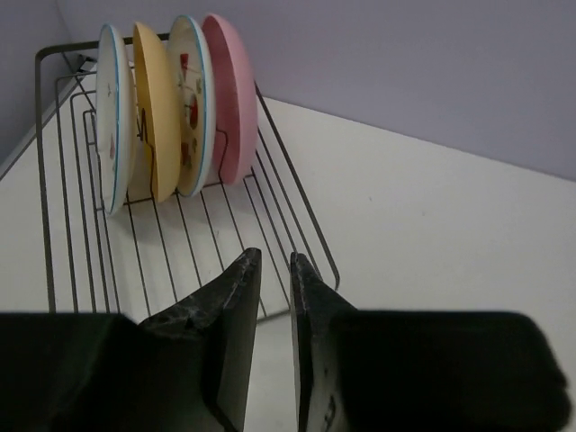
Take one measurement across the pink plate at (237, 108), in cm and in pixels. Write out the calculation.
True span ≈ 16.8 cm
Opposite edges: (225, 19), (238, 181)
Apparent span = sqrt((238 - 225)^2 + (181 - 19)^2) = 163 px
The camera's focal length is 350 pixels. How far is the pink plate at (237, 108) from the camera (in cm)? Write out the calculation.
Depth = focal length * true span / apparent span = 350 * 16.8 / 163 = 36.1 cm
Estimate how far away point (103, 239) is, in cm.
44.1
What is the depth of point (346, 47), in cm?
49.9
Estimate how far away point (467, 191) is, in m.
0.557
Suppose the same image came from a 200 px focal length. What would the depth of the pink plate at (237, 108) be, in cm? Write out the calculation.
Depth = focal length * true span / apparent span = 200 * 16.8 / 163 = 20.6 cm
